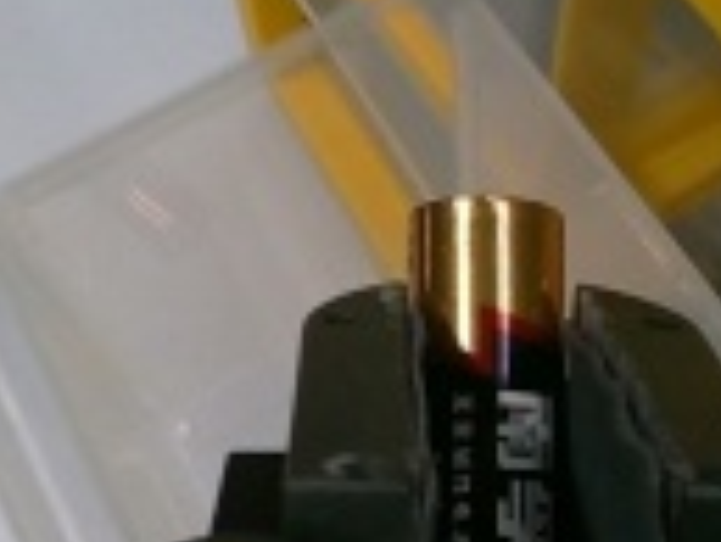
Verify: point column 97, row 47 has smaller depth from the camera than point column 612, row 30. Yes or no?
No.

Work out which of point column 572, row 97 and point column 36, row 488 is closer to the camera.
Point column 36, row 488.

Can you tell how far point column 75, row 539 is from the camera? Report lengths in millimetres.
127 mm.

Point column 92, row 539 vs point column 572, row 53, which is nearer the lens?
Point column 92, row 539.

